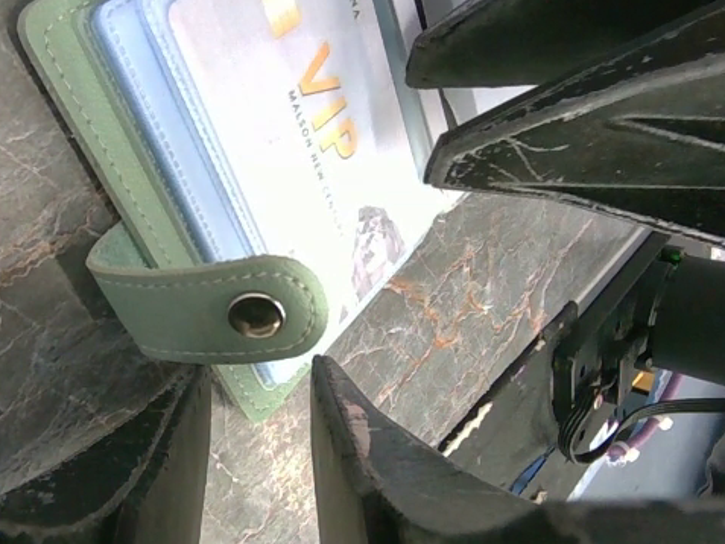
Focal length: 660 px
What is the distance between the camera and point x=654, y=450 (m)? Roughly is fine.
0.49
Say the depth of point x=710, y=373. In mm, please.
350
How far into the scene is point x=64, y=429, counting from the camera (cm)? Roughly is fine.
12
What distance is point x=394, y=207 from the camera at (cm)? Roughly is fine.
17
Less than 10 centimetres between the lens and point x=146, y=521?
yes
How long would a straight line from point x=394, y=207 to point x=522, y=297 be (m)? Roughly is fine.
0.12
